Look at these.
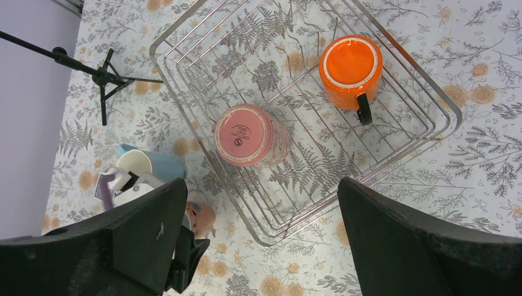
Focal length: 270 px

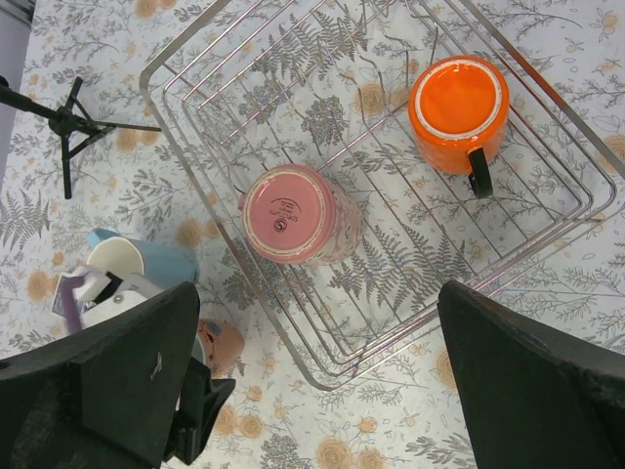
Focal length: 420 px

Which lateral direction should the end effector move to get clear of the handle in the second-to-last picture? left
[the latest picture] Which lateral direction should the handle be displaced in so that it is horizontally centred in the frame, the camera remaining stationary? left
